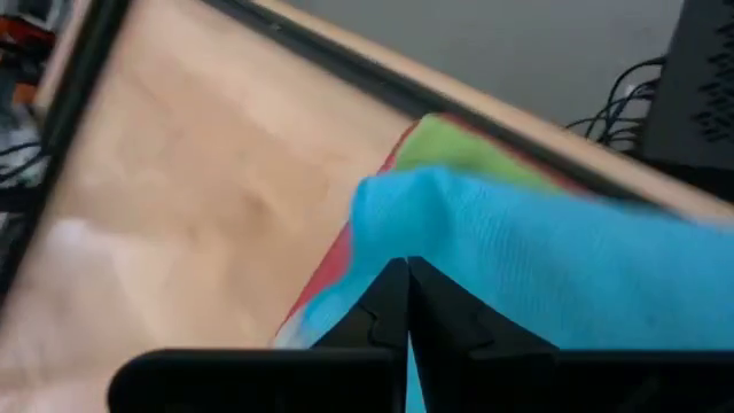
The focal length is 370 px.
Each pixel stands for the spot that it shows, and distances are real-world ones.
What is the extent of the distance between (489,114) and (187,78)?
0.316m

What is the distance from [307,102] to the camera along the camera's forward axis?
0.942 ft

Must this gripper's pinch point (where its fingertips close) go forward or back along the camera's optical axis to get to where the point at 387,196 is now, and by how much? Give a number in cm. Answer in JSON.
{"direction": "forward", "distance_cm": 2.2}

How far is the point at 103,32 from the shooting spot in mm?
468

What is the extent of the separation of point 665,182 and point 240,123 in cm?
30.0

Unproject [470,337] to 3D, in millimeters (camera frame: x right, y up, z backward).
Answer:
(17, -21, -62)

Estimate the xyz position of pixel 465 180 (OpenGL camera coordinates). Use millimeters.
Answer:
(33, 9, -127)

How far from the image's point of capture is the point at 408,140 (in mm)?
148

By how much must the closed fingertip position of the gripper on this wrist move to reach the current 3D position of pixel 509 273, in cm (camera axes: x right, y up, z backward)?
(3.3, -0.1, -0.4)

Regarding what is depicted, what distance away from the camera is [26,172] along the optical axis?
1.639 ft

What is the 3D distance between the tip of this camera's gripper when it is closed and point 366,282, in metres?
0.030

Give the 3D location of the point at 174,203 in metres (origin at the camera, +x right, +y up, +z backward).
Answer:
(-0.189, 0.005, -0.362)

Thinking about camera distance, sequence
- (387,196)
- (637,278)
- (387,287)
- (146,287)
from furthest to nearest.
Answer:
(146,287) > (387,196) > (637,278) > (387,287)

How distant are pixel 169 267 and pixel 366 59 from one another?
26.8 centimetres

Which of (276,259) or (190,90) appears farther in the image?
(190,90)

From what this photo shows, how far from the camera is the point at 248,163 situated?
12.36 inches

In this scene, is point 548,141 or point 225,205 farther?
point 225,205

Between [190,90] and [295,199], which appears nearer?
[295,199]

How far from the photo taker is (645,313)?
10.3 cm

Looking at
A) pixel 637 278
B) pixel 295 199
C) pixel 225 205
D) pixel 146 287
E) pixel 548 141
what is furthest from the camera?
pixel 146 287

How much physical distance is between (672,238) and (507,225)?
0.045 m

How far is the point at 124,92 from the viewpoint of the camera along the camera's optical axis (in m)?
0.444

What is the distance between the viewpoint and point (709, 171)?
36.2 centimetres

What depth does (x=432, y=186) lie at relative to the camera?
128mm

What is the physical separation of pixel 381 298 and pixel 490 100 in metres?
0.169

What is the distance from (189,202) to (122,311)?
0.490 feet

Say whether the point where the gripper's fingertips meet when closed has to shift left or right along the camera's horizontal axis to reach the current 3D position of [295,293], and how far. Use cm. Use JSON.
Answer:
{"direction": "left", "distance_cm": 6.4}
